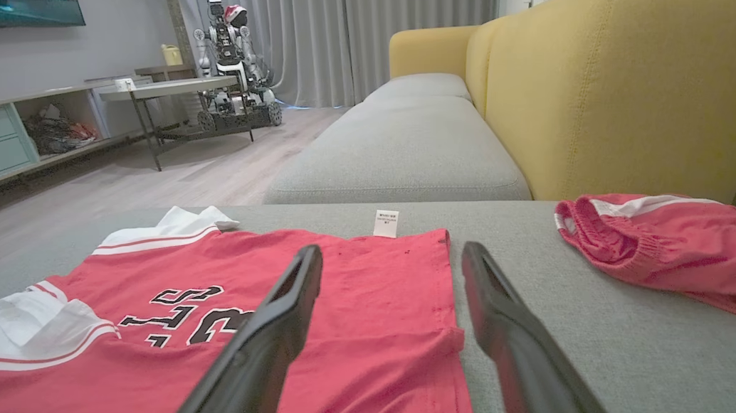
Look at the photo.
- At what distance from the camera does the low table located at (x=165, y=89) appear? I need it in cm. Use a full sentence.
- The low table located at (x=165, y=89) is at a depth of 201.2 cm.
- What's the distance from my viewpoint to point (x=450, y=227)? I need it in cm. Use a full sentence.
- Point (x=450, y=227) appears at a camera distance of 41.3 cm.
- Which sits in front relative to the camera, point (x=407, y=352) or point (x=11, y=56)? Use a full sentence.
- Of the two, point (x=407, y=352) and point (x=11, y=56), the one nearest the camera is point (x=407, y=352).
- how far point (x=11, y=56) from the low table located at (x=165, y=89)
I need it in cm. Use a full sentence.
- A straight line from point (x=11, y=56) to the low table located at (x=165, y=89) would be 89.1 cm long.
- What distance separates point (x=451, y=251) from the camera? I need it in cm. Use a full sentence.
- Point (x=451, y=251) is at a depth of 36.3 cm.
